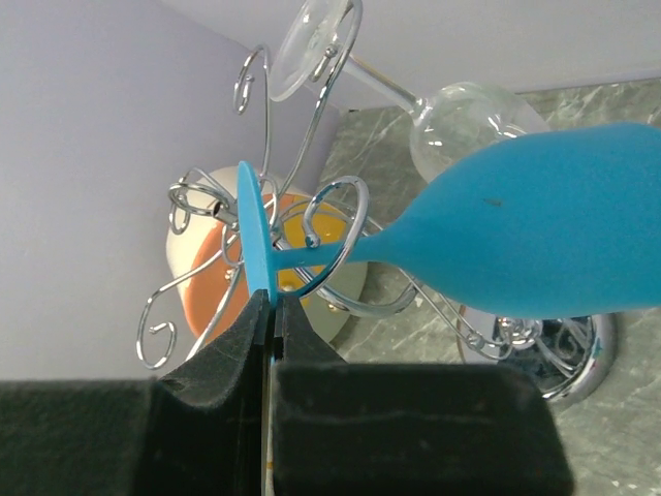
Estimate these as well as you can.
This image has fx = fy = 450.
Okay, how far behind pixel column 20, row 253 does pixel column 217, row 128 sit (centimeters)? 12.9 cm.
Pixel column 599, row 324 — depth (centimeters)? 38.6 cm.
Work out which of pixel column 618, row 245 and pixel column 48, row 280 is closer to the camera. Pixel column 618, row 245.
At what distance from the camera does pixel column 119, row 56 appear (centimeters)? 63.5 cm.
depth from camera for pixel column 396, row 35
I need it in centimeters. 53.2 cm.
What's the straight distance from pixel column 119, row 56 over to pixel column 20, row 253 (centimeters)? 32.2 cm.
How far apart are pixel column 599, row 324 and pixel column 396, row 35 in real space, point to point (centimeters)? 37.5 cm.
